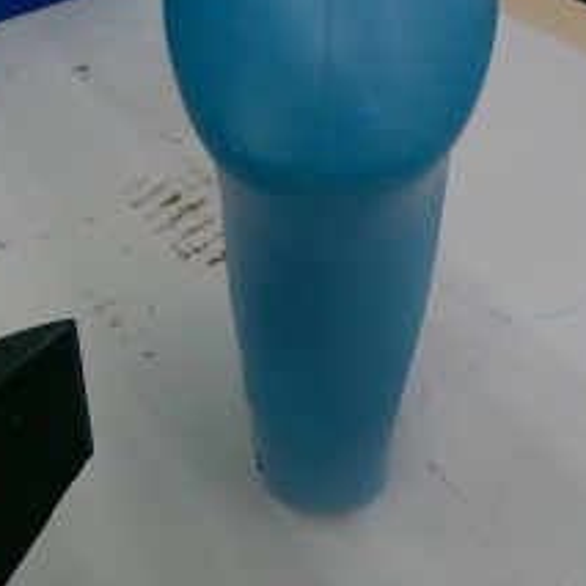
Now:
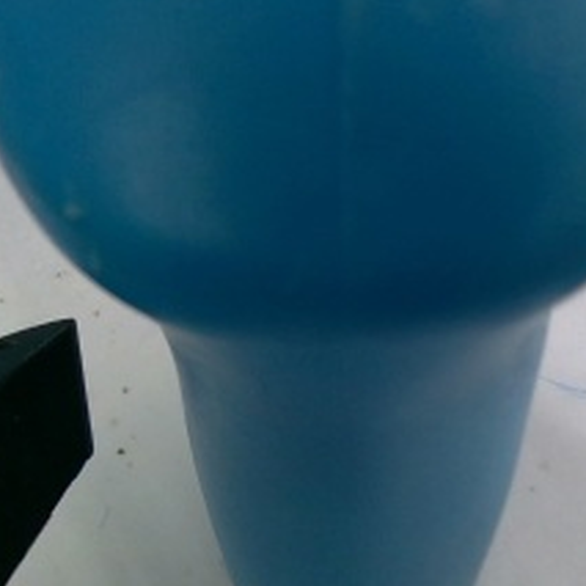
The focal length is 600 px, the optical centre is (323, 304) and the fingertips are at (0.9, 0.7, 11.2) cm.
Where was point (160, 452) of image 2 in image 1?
[181, 355]
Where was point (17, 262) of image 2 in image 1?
[58, 207]
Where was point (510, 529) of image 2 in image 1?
[439, 409]
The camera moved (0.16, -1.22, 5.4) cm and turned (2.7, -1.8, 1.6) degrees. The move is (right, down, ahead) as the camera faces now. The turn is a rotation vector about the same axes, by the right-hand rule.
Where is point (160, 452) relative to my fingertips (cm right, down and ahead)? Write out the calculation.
In image 1: (181, 355)
Lens distortion: small
Corrected for the turn = (181, 355) rotated by (-2.7, 1.8, -1.6) degrees = (202, 387)
Disparity in y = 387 − 452 = -65 px
Pixels from centre = 387 − 304 = 83 px
Depth = (focal length × move down − pixels from centre × move ahead) / disparity = (600 × (-1.22) − 83 × 5.4) / (-65) = (-732 − 448.2) / (-65) = -1180.2 / (-65) = 18.2 cm
Right of the camera = (x − centre x) × depth / focal length = (160 − 323) × 18.2 / 600 = -4.9 cm
Down from the camera = (y − centre y) × depth / focal length = (452 − 304) × 18.2 / 600 = 4.5 cm
From the fingertips = (right, down, depth) − fingertips = (-4.9, 4.5, 18.2) − (0.9, 0.7, 11.2) = (-5.8, 3.8, 7.0) cm
Would closing now pinch that exact spot? no
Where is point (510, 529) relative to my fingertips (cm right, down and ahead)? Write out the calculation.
In image 1: (439, 409)
Lens distortion: small
Corrected for the turn = (439, 409) rotated by (-2.7, 1.8, -1.6) degrees = (463, 436)
Disparity in y = 436 − 529 = -93 px
Pixels from centre = 436 − 304 = 132 px
Depth = (focal length × move down − pixels from centre × move ahead) / disparity = (600 × (-1.22) − 132 × 5.4) / (-93) = (-732 − 712.8) / (-93) = -1444.8 / (-93) = 15.5 cm
Right of the camera = (x − centre x) × depth / focal length = (510 − 323) × 15.5 / 600 = 4.8 cm
Down from the camera = (y − centre y) × depth / focal length = (529 − 304) × 15.5 / 600 = 5.8 cm
From the fingertips = (right, down, depth) − fingertips = (4.8, 5.8, 15.5) − (0.9, 0.7, 11.2) = (3.9, 5.1, 4.3) cm
Would closing now pinch that exact spot? no
